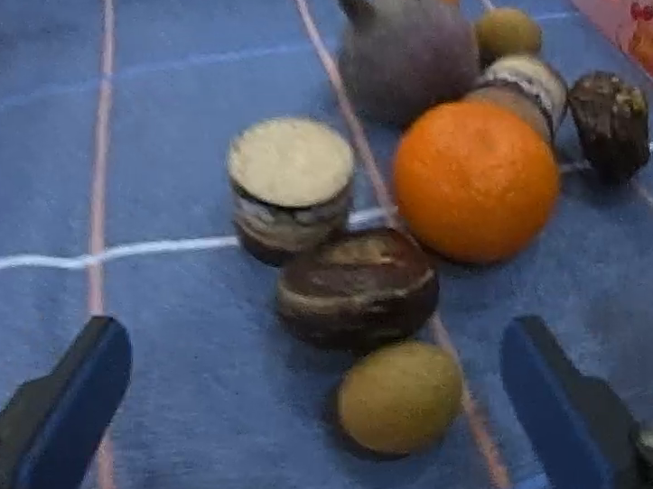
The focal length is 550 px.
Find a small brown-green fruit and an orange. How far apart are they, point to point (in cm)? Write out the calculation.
Small brown-green fruit: pixel (397, 401), depth ≈ 10.7 cm
Orange: pixel (477, 181), depth ≈ 13.5 cm
Difference across the image ≈ 5.1 cm
Depth difference = 13.5 − 10.7 = 2.8 cm
Straight-line distance = √(difference across the image² + depth difference²) = √(5.1² + 2.8²) = 5.8 cm
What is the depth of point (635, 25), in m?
0.217
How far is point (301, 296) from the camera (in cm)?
12.0
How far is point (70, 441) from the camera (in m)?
0.076
